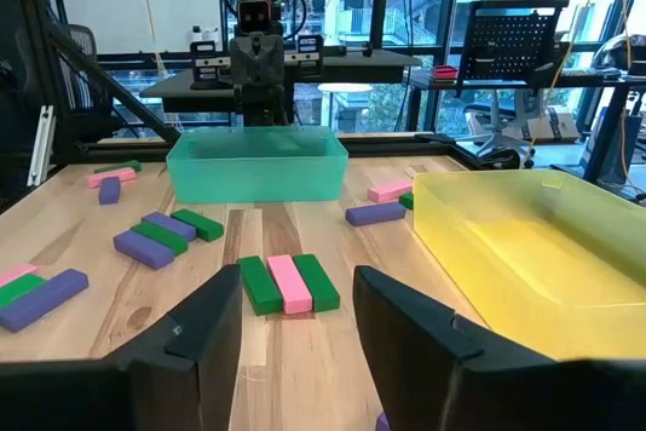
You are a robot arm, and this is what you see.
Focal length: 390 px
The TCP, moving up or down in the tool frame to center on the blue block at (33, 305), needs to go 5 inches down.
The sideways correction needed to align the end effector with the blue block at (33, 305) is 8 inches to the left.
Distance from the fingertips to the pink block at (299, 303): 9 inches.
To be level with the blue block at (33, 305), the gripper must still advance 7 inches.
